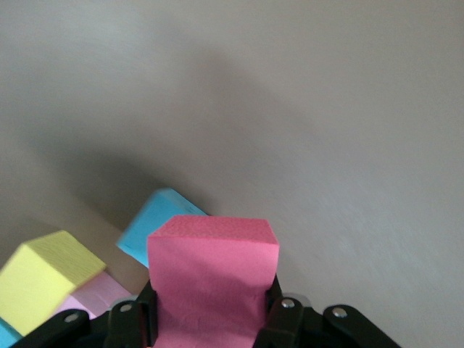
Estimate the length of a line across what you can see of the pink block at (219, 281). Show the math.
Actual span: about 5.7 cm
Opposite edges: (151, 281), (272, 281)
Apparent span = 272 - 151 = 121 px
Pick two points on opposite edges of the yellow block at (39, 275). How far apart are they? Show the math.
Actual span: about 6.1 cm
Opposite edges: (16, 249), (62, 301)
Apparent span = sqrt((62 - 16)^2 + (301 - 249)^2) = 69 px
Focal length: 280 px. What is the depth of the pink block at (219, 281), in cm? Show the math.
Distance = focal length * actual span / apparent span = 280 * 5.7 / 121 = 13.2 cm
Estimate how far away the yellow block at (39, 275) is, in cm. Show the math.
Distance = focal length * actual span / apparent span = 280 * 6.1 / 69 = 24.8 cm
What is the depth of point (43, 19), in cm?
30.8
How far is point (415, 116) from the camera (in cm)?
30.6
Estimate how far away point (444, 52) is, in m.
0.307
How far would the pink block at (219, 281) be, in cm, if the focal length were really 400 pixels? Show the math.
Distance = focal length * actual span / apparent span = 400 * 5.7 / 121 = 18.8 cm
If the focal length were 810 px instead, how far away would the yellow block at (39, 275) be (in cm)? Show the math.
Distance = focal length * actual span / apparent span = 810 * 6.1 / 69 = 71.6 cm
